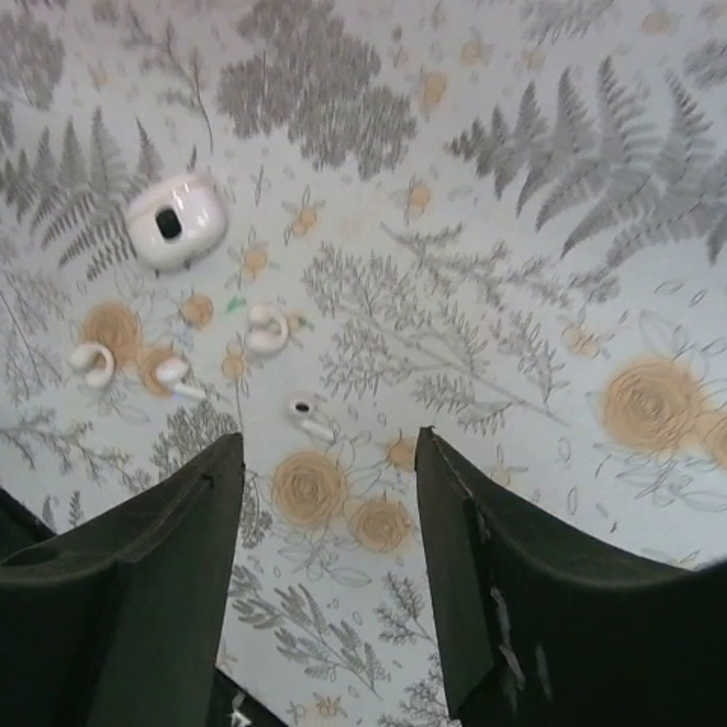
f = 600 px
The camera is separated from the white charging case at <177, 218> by 12.4 inches.
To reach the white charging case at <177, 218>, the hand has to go left.
